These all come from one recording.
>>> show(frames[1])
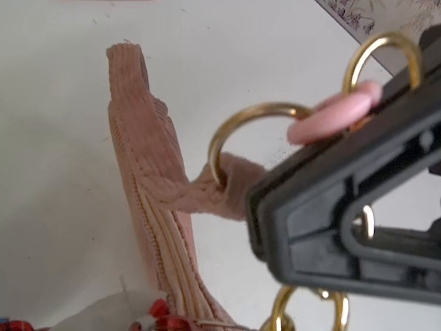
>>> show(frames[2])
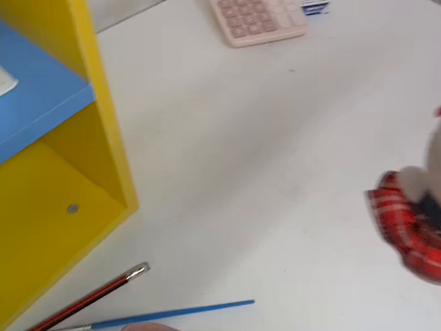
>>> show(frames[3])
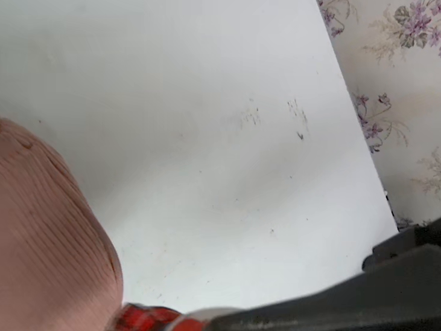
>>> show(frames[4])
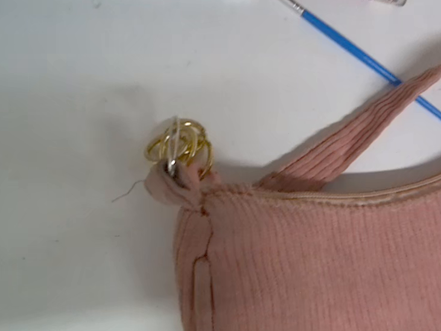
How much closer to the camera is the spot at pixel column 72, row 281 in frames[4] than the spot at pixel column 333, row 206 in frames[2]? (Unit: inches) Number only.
8.0
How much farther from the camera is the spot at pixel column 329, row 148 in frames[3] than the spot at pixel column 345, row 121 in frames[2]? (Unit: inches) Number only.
3.6
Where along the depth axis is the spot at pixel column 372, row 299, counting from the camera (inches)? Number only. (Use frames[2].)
13.1
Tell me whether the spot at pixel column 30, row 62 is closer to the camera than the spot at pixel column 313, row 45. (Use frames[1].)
Yep
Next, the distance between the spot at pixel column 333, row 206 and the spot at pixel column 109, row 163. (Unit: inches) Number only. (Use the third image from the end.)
8.2
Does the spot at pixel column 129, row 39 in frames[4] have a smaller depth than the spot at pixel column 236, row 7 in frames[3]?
Yep
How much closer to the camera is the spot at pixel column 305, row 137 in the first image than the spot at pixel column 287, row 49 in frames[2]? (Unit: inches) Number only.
18.2
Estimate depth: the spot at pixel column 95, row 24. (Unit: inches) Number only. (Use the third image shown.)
13.7
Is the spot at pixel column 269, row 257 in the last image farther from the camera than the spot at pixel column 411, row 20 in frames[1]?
Nope
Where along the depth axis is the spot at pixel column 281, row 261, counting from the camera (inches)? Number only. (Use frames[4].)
6.2
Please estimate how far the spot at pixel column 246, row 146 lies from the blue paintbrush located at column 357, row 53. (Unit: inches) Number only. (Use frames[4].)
3.2
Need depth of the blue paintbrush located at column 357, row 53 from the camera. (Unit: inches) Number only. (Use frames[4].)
8.7
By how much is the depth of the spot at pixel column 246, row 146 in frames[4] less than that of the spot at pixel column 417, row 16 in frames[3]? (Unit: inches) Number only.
16.4
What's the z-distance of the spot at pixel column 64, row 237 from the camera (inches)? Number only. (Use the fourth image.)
7.5
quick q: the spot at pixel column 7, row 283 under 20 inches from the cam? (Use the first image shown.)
Yep
